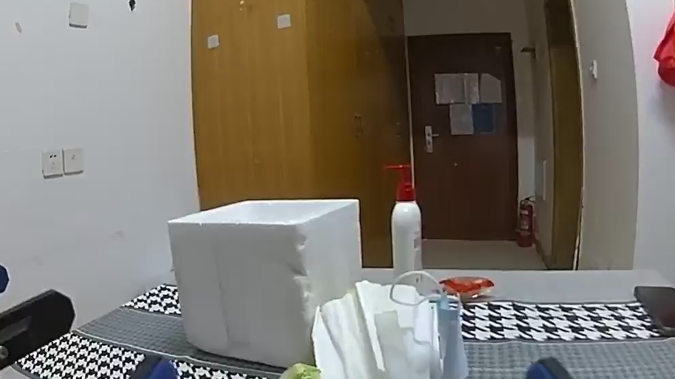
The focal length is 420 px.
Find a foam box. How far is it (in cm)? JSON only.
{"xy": [255, 265], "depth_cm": 41.8}
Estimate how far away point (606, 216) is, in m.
1.611
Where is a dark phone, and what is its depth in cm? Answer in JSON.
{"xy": [673, 315], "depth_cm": 43.0}
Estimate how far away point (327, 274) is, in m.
0.456
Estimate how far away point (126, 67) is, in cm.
136.1
